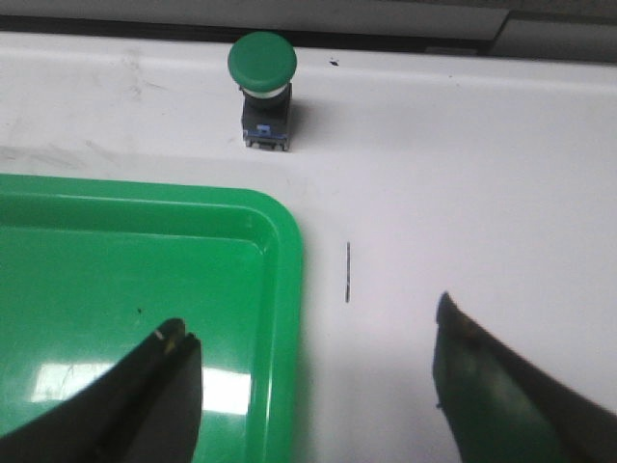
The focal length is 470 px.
Q1. The spot at (x=602, y=73) — depth, in centimetres? Leave out the unit.
A1. 36.2

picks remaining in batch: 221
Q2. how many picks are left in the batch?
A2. There are 221 picks left.

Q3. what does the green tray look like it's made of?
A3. Shiny plastic, by the look of it

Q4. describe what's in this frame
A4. A green tray and a small black part with a round green cap sit on a white surface, with two blurry dark gripper fingers at the bottom.

